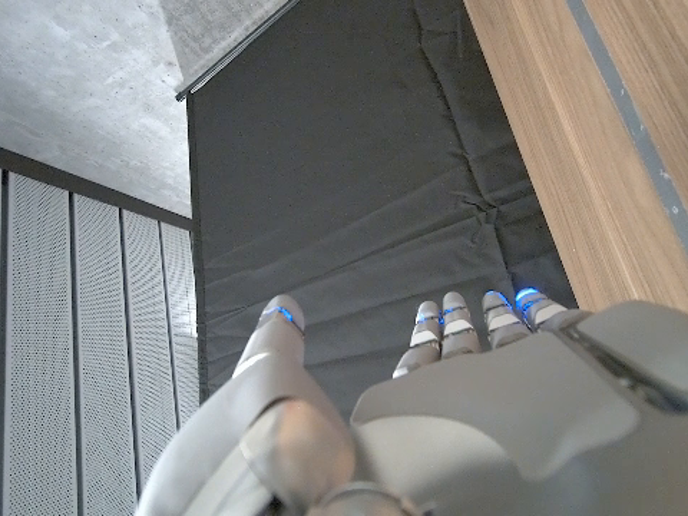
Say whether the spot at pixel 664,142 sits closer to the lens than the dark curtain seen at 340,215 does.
yep
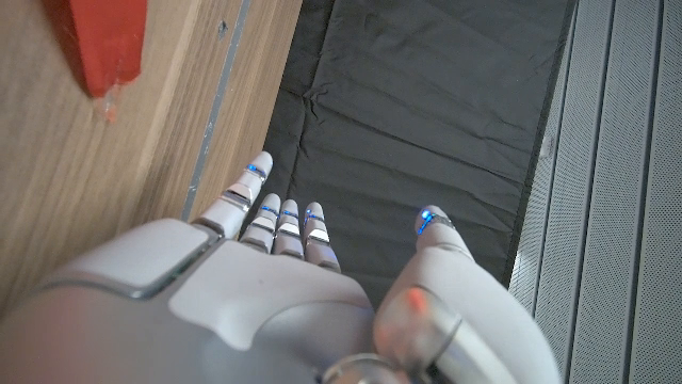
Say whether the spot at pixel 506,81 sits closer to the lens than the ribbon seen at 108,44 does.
nope
